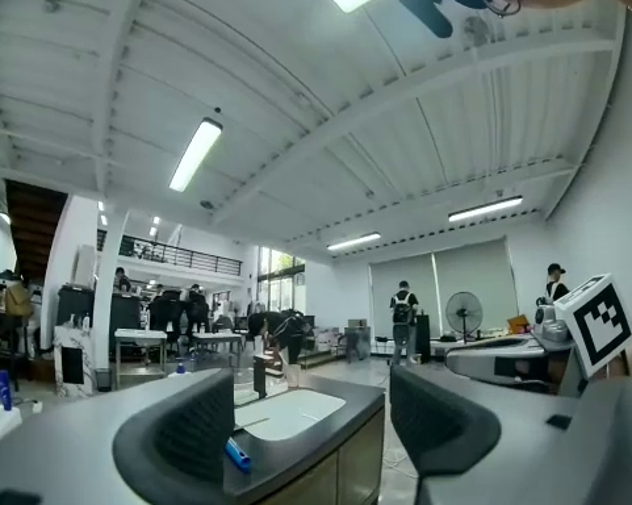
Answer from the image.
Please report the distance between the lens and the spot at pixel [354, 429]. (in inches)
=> Around 21.8 inches
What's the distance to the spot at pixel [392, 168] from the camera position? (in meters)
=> Around 2.573 meters
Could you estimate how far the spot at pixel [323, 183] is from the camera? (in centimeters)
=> Around 293.9 centimeters
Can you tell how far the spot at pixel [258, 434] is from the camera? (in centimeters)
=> Around 46.3 centimeters
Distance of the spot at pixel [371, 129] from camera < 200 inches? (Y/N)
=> Y
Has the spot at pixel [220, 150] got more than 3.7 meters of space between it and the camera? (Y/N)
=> N
